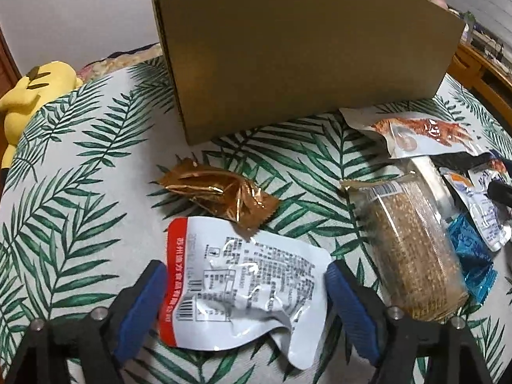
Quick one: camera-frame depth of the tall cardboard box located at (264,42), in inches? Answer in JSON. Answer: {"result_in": 4.7}
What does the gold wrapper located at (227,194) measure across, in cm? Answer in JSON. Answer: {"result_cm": 2.5}
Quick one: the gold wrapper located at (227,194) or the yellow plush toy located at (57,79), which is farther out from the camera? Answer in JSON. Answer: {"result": "yellow plush toy"}
